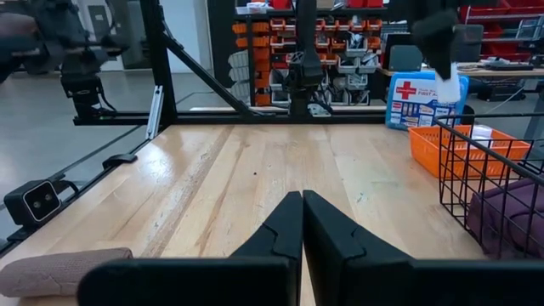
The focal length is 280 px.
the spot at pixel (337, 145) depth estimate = 607 mm.
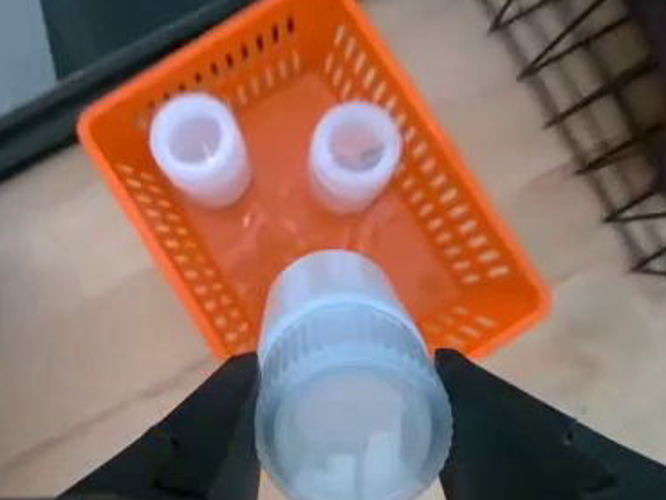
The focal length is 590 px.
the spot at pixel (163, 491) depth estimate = 57 mm.
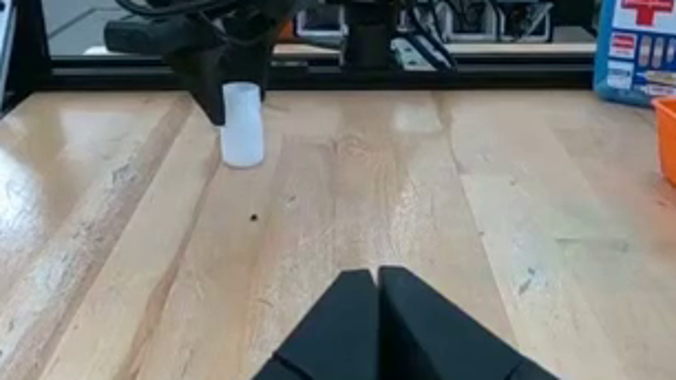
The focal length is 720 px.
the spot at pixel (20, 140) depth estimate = 626 mm.
